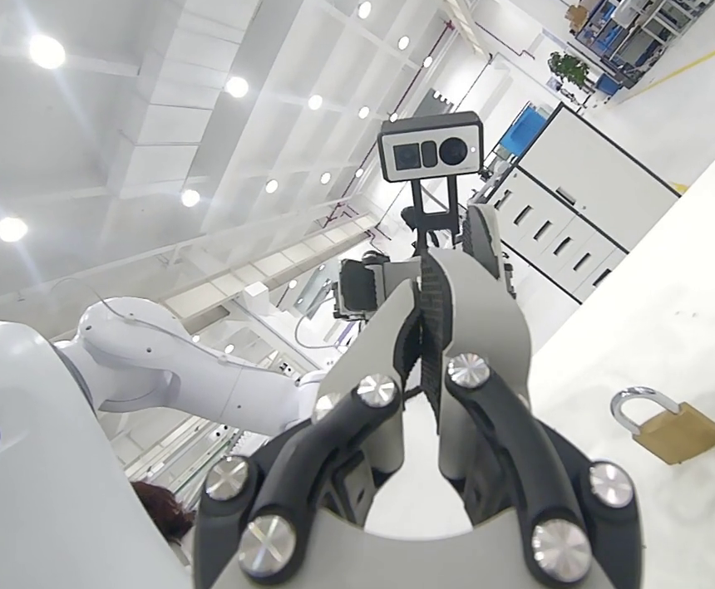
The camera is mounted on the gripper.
At which pixel can you see a brass padlock, and how far away, in centimetres? If it isn't there, say NOT_FOUND. -> column 679, row 431, 22.1 centimeters
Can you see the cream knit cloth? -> no
